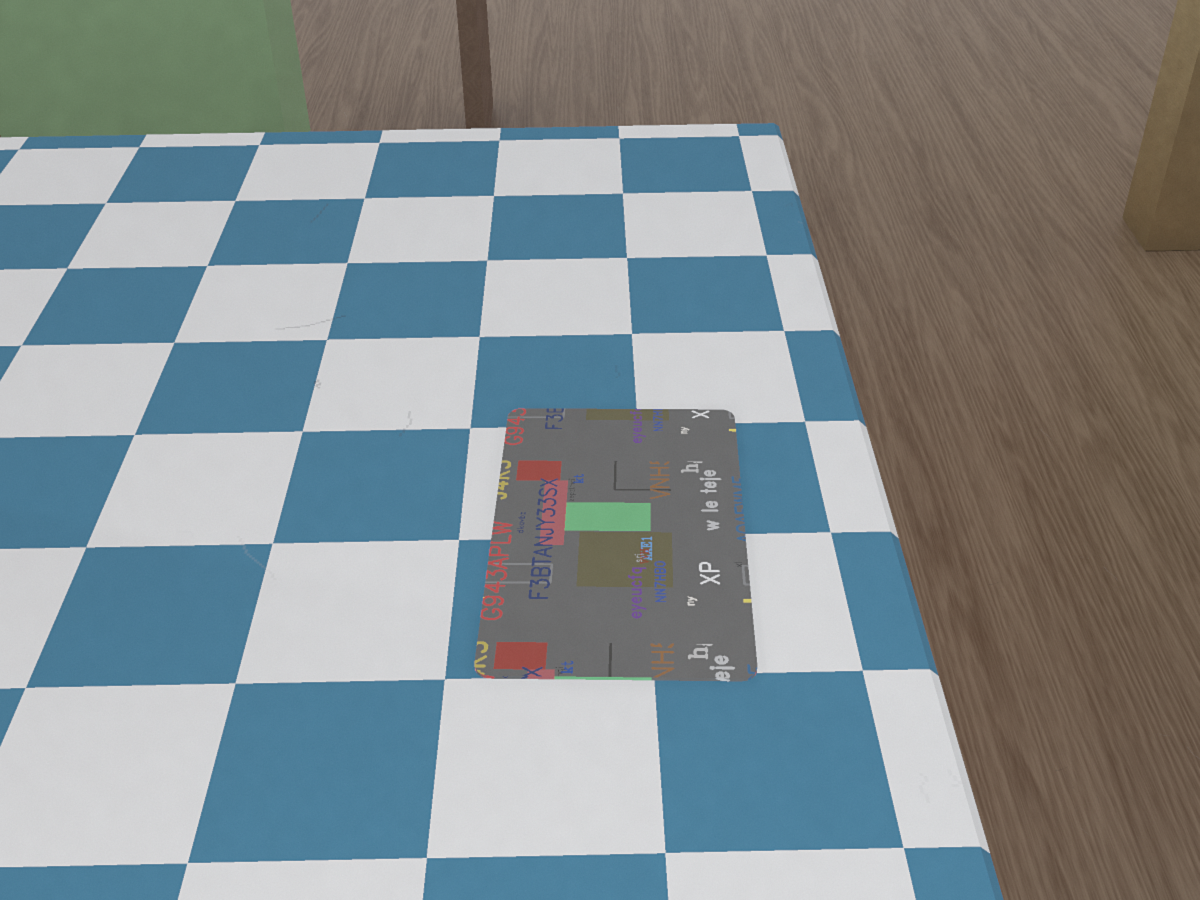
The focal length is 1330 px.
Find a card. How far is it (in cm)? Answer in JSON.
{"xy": [618, 549], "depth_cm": 28.0}
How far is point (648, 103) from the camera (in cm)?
275.7
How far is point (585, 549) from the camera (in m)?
0.280
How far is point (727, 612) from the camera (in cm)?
26.4
